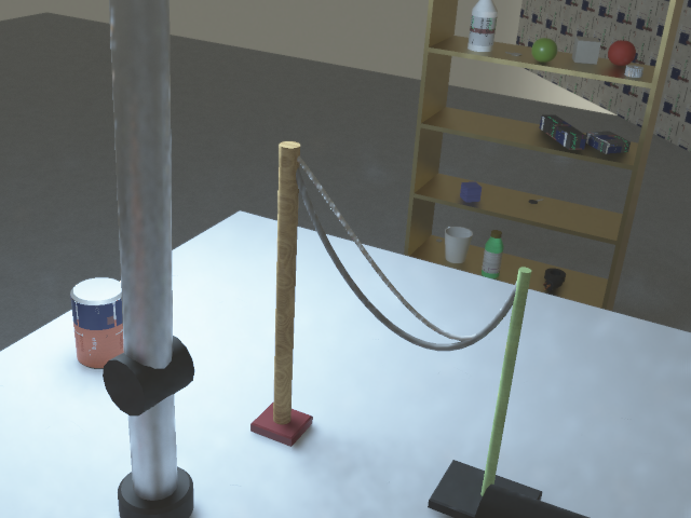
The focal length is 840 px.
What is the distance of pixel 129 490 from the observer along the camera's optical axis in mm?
912

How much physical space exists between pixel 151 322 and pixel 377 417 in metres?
0.412

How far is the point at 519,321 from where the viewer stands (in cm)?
85.7

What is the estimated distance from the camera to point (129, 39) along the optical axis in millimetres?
675

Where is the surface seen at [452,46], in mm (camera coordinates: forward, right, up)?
(2221, 285, 562)

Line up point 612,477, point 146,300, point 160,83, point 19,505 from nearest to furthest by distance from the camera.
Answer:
point 160,83, point 146,300, point 19,505, point 612,477

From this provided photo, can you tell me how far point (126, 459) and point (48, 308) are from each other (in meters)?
1.648

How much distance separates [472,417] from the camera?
3.684 feet

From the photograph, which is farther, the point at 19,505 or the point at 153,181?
the point at 19,505

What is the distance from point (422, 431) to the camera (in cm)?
109.0

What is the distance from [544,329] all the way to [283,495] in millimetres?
562

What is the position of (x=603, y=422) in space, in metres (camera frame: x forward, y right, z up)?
(1.129, 0.347, -0.220)

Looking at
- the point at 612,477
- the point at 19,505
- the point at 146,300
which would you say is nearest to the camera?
the point at 146,300

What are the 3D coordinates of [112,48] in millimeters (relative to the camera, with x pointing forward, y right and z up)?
(689, -191, 173)

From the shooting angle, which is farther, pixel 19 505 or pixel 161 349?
pixel 19 505

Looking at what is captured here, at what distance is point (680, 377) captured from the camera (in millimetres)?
1239

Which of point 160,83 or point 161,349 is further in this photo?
point 161,349

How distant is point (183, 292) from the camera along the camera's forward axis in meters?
1.379

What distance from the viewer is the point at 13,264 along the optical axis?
276.0 cm

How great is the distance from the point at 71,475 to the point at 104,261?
1.918 m

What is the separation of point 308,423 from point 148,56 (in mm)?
555

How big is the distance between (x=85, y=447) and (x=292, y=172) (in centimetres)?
43.1

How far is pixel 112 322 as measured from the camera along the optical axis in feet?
3.754
